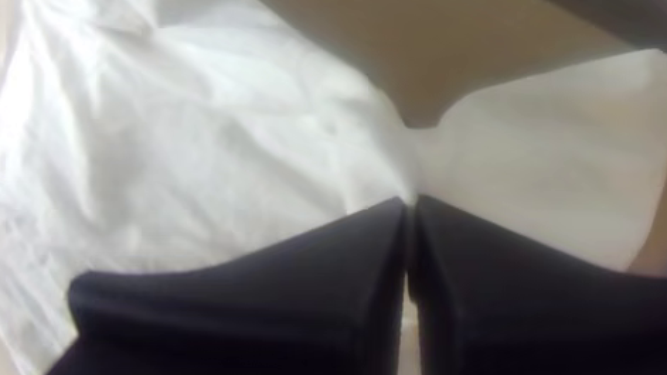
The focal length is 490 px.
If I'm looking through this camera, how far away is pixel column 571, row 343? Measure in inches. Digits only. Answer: 1.5
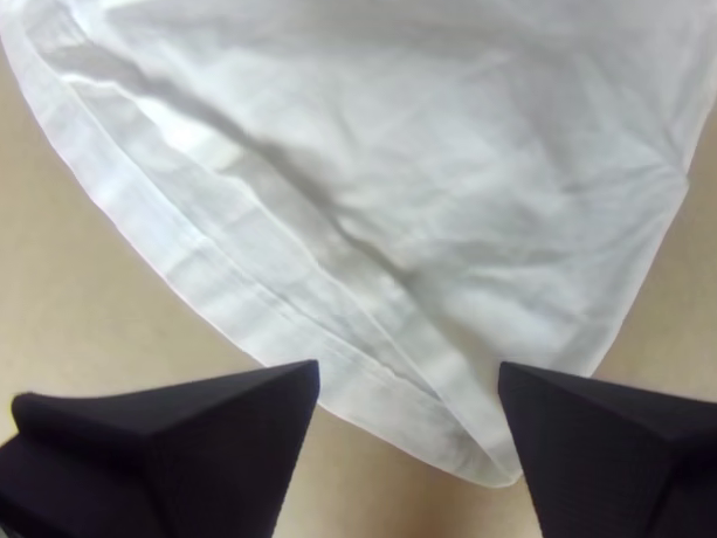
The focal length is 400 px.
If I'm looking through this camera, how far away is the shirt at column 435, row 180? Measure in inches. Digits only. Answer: 6.8
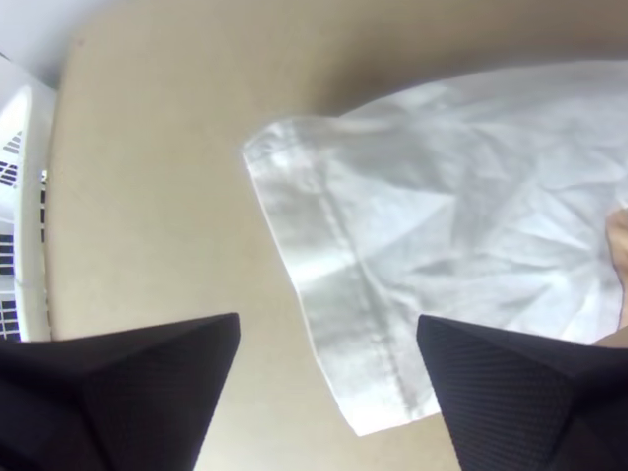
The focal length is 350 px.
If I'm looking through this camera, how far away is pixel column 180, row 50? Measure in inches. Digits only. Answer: 9.2
